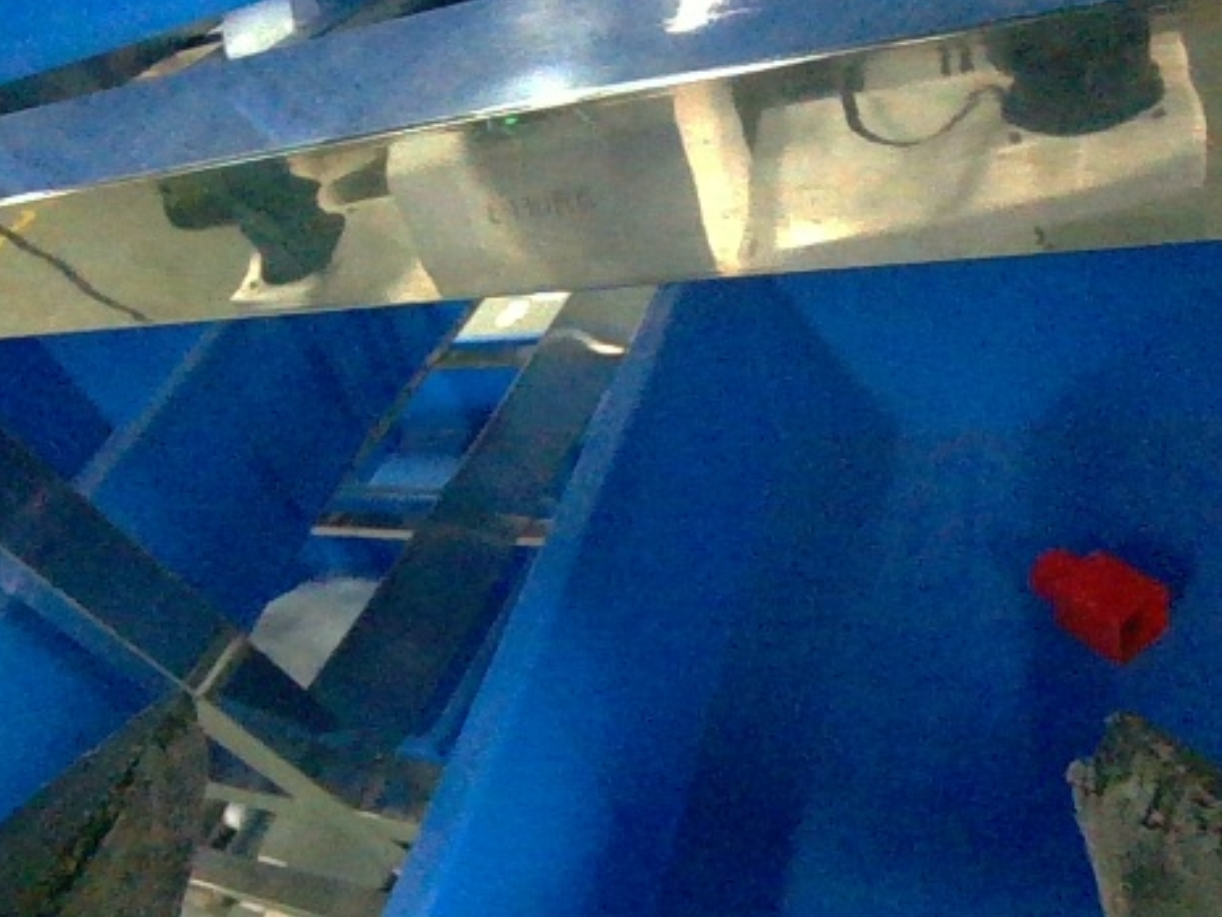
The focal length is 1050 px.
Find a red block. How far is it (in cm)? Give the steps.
Pixel: (1107, 599)
Opposite edges: (1075, 638), (1122, 559)
Apparent span = sqrt((1122 - 1075)**2 + (638 - 559)**2) = 92 px
Actual span ~ 4.4 cm
Distance = focal length * actual span / apparent span = 1050 * 4.4 / 92 = 50.2 cm
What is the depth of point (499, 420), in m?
0.763
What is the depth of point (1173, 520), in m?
0.546
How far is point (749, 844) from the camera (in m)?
0.493
